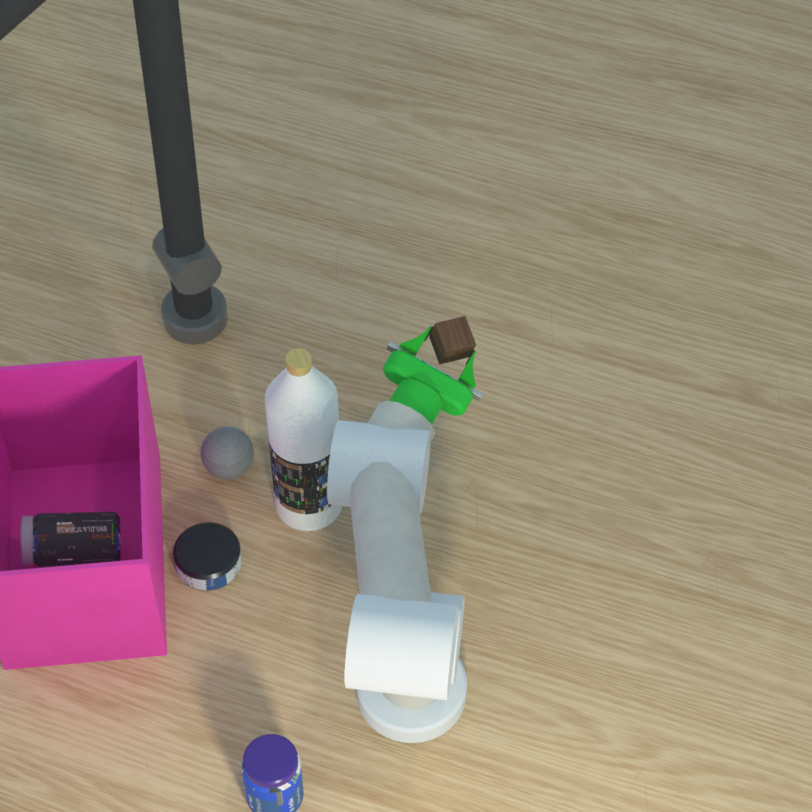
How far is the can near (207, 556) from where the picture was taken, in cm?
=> 244
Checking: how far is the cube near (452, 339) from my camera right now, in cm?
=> 237
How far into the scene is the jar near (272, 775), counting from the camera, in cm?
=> 219
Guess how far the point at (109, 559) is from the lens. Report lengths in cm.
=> 241
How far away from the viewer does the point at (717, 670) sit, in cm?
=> 239
